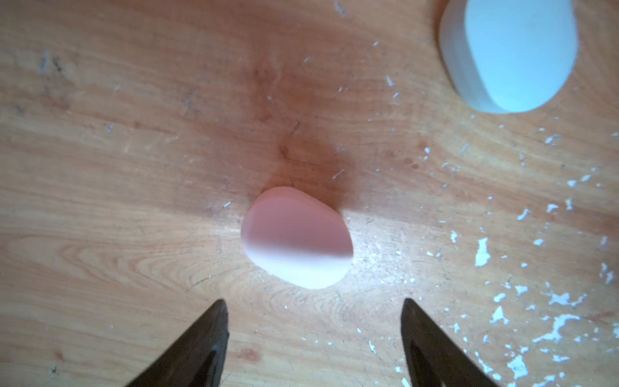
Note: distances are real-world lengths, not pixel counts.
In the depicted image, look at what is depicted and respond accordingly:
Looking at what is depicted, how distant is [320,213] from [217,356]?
0.071 m

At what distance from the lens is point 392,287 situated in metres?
0.147

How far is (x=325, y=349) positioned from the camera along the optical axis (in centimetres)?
16.0

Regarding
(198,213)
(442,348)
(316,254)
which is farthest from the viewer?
(198,213)

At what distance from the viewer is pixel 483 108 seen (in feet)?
0.345

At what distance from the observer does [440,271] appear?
0.477 feet

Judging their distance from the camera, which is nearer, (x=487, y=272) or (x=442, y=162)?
(x=442, y=162)

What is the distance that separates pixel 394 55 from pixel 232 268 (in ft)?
0.485

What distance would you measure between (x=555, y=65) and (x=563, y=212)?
0.097 meters

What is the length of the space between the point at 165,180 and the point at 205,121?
40 mm

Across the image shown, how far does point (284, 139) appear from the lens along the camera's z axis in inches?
4.68

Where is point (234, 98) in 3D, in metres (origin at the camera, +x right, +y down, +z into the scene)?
(-0.041, -0.043, 0.113)

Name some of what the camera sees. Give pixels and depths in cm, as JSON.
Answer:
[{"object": "pink oval headset case", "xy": [297, 237], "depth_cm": 10.8}]

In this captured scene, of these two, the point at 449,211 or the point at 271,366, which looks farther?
the point at 271,366

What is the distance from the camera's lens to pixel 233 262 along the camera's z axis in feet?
0.452

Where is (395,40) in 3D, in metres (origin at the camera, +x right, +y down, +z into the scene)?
(0.041, -0.069, 0.108)

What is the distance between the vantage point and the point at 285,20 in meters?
0.104

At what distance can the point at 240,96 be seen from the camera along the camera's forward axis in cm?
11.2
